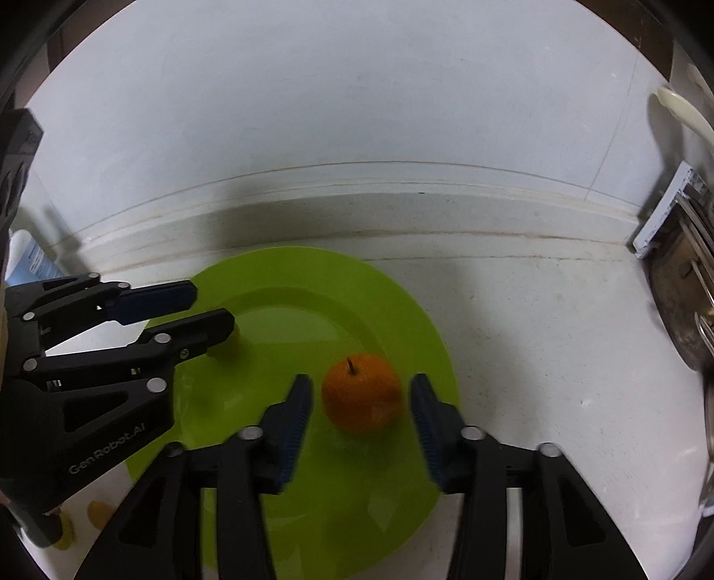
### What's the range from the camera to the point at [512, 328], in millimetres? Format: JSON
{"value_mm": 186}

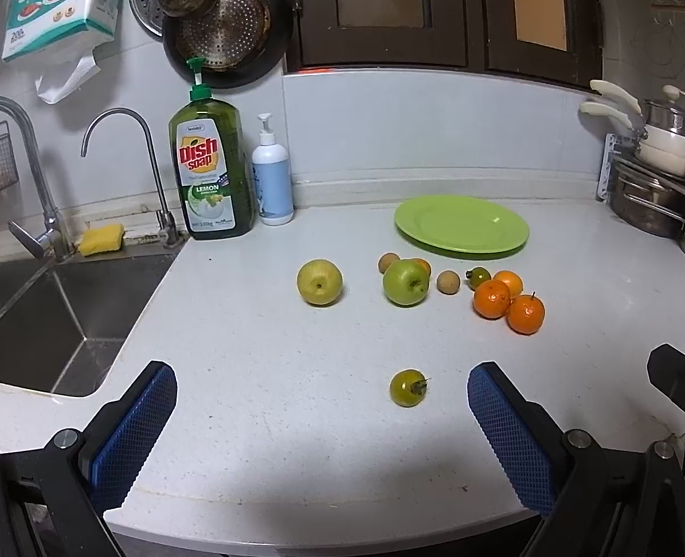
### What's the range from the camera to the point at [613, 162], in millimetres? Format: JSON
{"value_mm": 597}

